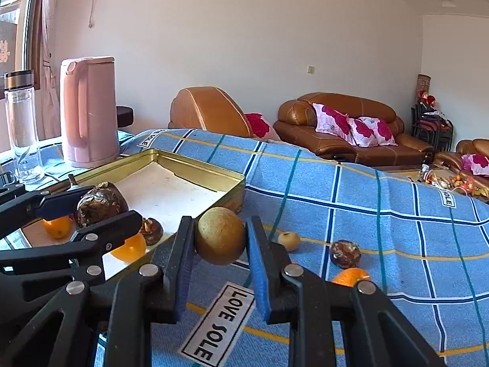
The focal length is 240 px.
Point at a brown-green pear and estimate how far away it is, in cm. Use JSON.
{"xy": [221, 241], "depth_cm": 10.6}
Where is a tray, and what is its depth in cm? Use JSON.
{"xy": [203, 167], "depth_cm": 40.0}
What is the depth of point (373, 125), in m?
2.429
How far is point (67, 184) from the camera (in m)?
0.299
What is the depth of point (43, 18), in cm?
152.0
